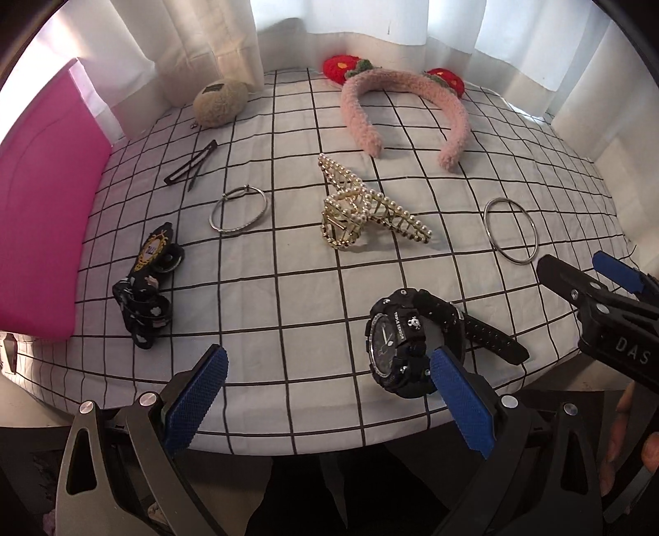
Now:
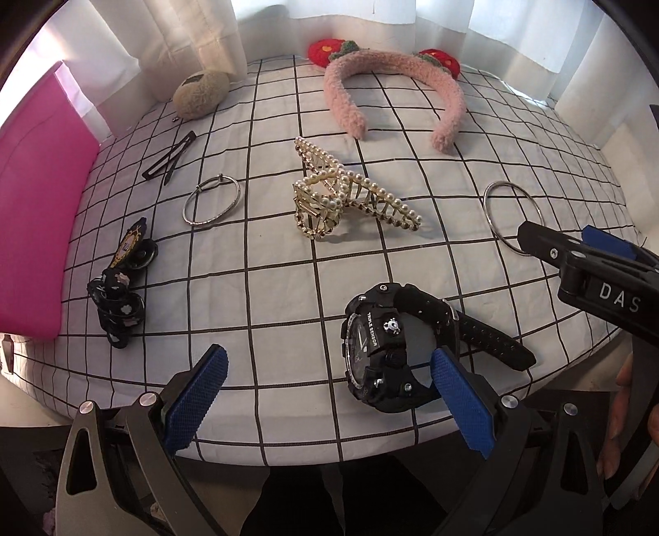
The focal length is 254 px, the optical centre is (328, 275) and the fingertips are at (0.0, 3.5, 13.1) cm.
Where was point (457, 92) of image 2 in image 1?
[462, 114]
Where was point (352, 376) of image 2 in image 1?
[376, 368]
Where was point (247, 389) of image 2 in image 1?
[278, 384]
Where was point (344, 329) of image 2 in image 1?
[368, 328]
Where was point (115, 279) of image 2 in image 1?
[144, 281]
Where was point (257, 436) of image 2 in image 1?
[288, 427]
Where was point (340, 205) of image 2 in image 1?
[364, 221]
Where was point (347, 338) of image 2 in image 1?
[371, 336]
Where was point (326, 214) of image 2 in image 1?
[353, 227]
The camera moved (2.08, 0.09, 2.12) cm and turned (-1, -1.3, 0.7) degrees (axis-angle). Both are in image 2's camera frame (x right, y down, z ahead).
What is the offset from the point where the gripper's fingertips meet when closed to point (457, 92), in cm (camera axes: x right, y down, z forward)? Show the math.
In image 1: (462, 114)
Lens distortion: large, but it mostly cancels out here
With the camera's turn undone = (462, 114) rotated by (1, 1.3, -0.7) degrees = (469, 104)
Disparity in x = 469 - 457 = 12 px
Pixels from centre = 469 - 328 = 141 px
Depth = (focal length * move right - pixels from centre * move ahead) / disparity = (254 * 2.08 - 141 * 2.12) / 12 = (528.32 - 298.92) / 12 = 229.4 / 12 = 19.1 cm
Right of the camera ≈ 13.7 cm
Down from the camera ≈ -19.3 cm
From the fingertips = (right, down, depth) - fingertips = (13.7, -19.3, 19.1) - (0.0, 3.5, 13.1) = (13.7, -22.8, 6.0) cm
Is that point where the fingertips would close? no
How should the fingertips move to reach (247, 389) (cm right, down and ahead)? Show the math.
In image 1: (278, 384)
Lens distortion: too large to triangulate
Estimated depth ≈ 14.1 cm
Right of the camera ≈ -5.1 cm
Down from the camera ≈ 7.1 cm
From the fingertips = (right, down, depth) - fingertips = (-5.1, 7.1, 14.1) - (0.0, 3.5, 13.1) = (-5.1, 3.6, 1.0) cm
Is that point where the fingertips would close? no
